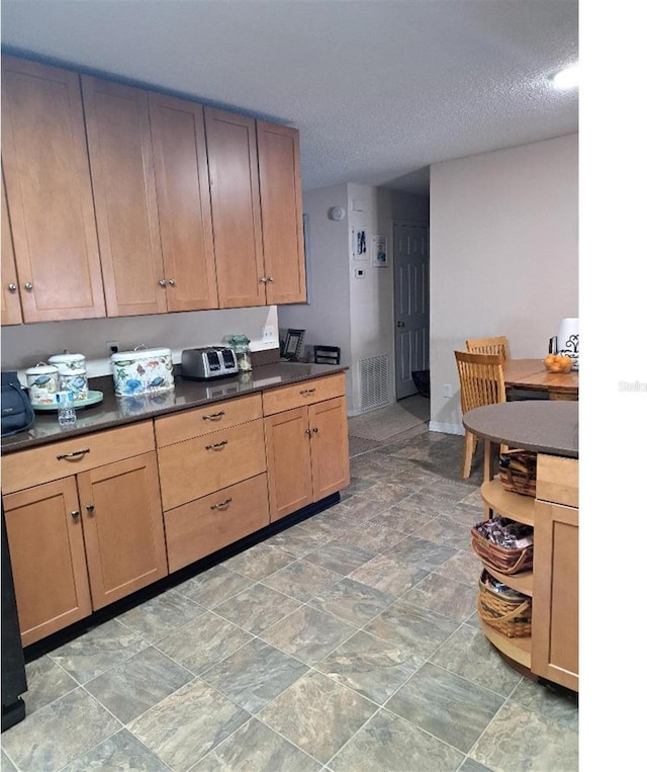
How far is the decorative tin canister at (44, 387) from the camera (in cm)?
227.1
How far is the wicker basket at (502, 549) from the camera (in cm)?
174.7
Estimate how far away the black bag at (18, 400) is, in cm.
198.3
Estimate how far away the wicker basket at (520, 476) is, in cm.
181.8
